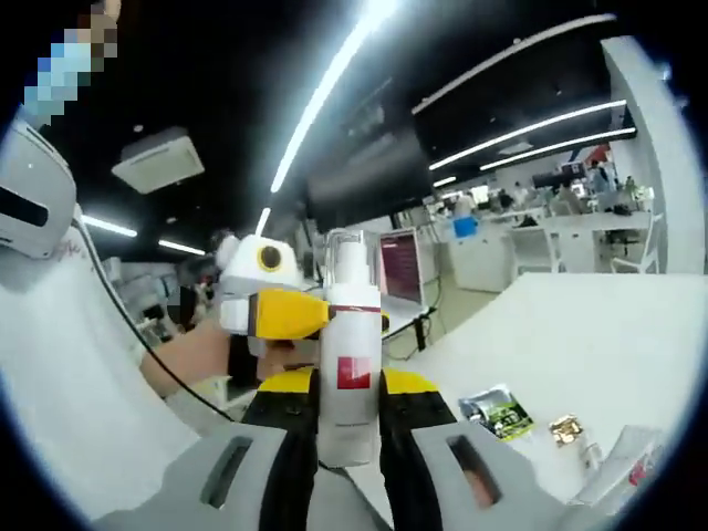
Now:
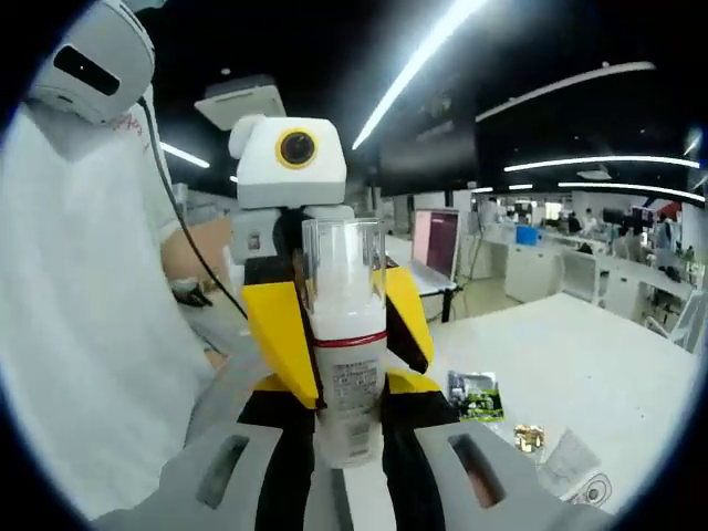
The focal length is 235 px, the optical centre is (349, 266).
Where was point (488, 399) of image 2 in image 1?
[511, 413]
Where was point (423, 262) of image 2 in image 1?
[384, 293]
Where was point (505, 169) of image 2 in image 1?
[430, 169]
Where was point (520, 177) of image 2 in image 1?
[443, 172]
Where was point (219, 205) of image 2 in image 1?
[155, 273]
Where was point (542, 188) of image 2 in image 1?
[465, 177]
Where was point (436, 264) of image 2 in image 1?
[399, 291]
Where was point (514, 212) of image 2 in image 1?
[444, 208]
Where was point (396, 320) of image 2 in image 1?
moved
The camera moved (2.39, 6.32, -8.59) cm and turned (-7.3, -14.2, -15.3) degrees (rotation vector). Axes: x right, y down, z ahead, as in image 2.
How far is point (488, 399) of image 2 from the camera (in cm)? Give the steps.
Same point in image 1: (511, 413)
Lens distortion: too large to triangulate
Estimated depth ≈ 35.5 cm
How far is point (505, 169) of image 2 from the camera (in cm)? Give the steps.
Same point in image 1: (430, 169)
Lens distortion: too large to triangulate
Estimated depth ≈ 429.3 cm
